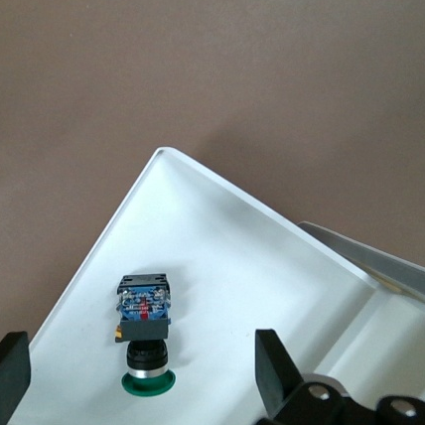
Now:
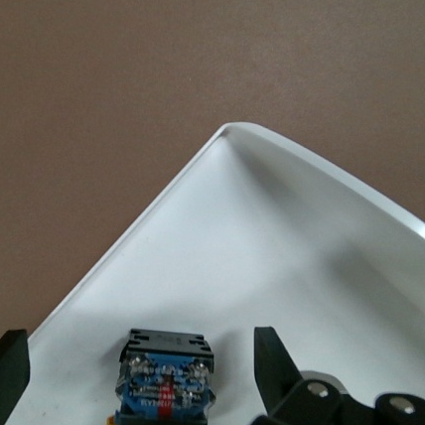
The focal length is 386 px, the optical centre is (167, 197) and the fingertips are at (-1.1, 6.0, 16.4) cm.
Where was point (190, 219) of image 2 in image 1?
[146, 207]
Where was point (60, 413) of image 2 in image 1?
[91, 327]
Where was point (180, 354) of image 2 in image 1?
[148, 285]
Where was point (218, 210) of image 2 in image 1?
[163, 198]
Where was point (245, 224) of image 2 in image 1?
[180, 204]
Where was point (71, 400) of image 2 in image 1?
[96, 320]
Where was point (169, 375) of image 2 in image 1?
[143, 297]
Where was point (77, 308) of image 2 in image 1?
[91, 269]
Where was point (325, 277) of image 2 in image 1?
[228, 224]
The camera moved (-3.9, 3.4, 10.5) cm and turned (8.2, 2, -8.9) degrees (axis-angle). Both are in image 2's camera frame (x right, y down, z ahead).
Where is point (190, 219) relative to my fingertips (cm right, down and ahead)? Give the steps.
Same point in image 1: (146, 207)
Lens distortion: small
Corrected for the turn = (146, 207) rotated by (-8.2, -2, 8.9) degrees = (126, 258)
Shift in x = 126 - 190 = -64 px
Pixels from centre = 126 - 167 = -41 px
Depth = (focal length * move right - pixels from centre * move ahead) / shift = (386 * (-3.9) - (-41) * 10.5) / (-64) = (-1505.4 - (-430.5)) / (-64) = -1074.9 / (-64) = 16.8 cm
Right of the camera = (x - centre x) * depth / focal length = (190 - 167) * 16.8 / 386 = 1.0 cm
Down from the camera = (y - centre y) * depth / focal length = (219 - 197) * 16.8 / 386 = 1.0 cm
From the fingertips = (right, down, depth) - fingertips = (1.0, 1.0, 16.8) - (-1.1, 6.0, 16.4) = (2.1, -5.0, 0.4) cm
If I closed now, would that point be between the fingertips? no
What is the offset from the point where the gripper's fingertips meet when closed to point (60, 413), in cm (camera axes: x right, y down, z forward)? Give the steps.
Same point in image 1: (91, 327)
Lens distortion: small
Corrected for the turn = (91, 327) rotated by (-8.2, -2, 8.9) degrees = (47, 378)
Shift in y = 378 - 413 = -35 px
Pixels from centre = 378 - 197 = 181 px
Depth = (focal length * move down - pixels from centre * move ahead) / shift = (386 * 3.4 - 181 * 10.5) / (-35) = (1312.4 - 1900.5) / (-35) = -588.1 / (-35) = 16.8 cm
Right of the camera = (x - centre x) * depth / focal length = (60 - 167) * 16.8 / 386 = -4.7 cm
Down from the camera = (y - centre y) * depth / focal length = (413 - 197) * 16.8 / 386 = 9.4 cm
From the fingertips = (right, down, depth) - fingertips = (-4.7, 9.4, 16.8) - (-1.1, 6.0, 16.4) = (-3.6, 3.4, 0.4) cm
If I closed now, would that point be between the fingertips? no
